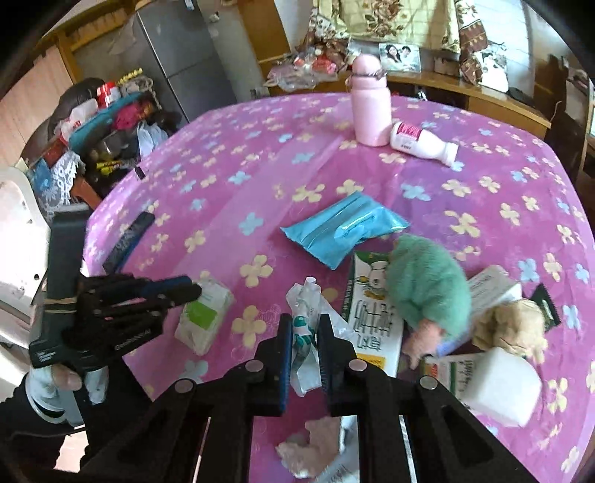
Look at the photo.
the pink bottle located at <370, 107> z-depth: 293 millimetres
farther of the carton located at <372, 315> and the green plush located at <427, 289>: The carton
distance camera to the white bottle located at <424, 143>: 277 millimetres
